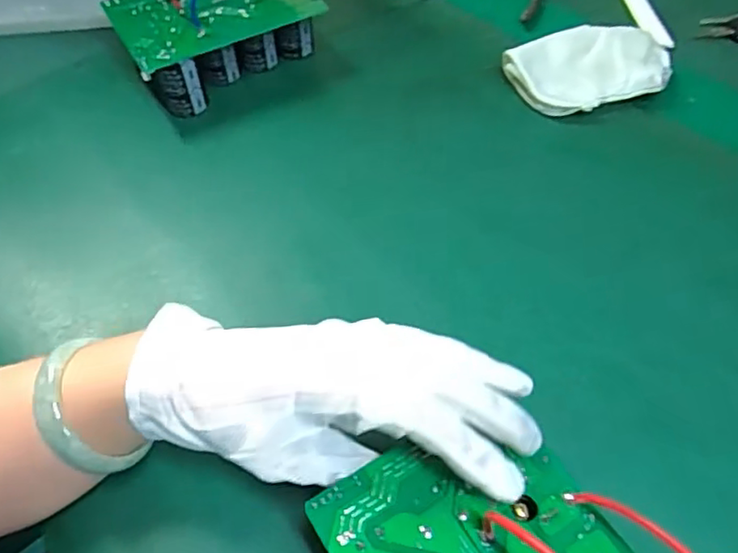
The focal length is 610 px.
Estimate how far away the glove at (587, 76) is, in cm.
52.4
